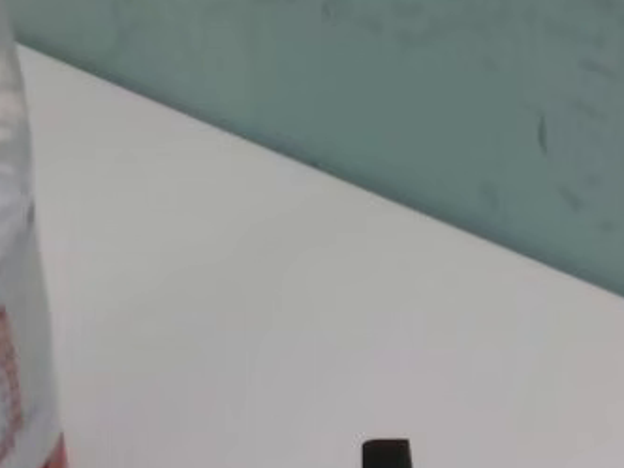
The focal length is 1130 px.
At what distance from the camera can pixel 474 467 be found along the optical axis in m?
0.31

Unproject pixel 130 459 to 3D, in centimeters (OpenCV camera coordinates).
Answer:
(-5.0, 6.3, 31.6)

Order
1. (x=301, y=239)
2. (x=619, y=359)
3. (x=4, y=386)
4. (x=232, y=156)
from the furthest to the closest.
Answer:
(x=232, y=156) > (x=301, y=239) > (x=619, y=359) > (x=4, y=386)

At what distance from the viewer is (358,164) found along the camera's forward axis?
485 mm

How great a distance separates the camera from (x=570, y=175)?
404 millimetres

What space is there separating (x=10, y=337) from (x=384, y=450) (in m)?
0.06

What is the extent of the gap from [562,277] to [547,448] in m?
0.10

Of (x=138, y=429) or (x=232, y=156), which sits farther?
(x=232, y=156)

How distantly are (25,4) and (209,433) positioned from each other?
390 millimetres

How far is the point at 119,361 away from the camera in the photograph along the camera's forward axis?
1.182 feet

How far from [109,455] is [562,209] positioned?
0.620 ft

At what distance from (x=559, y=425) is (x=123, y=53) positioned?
34.3cm

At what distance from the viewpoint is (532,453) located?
31.7 cm

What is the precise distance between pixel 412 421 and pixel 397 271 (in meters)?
0.09

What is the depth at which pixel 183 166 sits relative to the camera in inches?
19.73

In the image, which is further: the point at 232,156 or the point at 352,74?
the point at 232,156

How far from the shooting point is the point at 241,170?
0.50 meters

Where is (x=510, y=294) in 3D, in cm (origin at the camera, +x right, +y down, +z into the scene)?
(7.0, 2.1, 39.9)

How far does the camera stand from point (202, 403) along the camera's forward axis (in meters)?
0.34

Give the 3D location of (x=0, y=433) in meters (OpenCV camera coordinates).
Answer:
(-0.042, 0.027, 0.154)

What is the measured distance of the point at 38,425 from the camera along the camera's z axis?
163 mm

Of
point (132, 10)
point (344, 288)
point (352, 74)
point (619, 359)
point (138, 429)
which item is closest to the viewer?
point (138, 429)

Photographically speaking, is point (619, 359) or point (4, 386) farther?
point (619, 359)
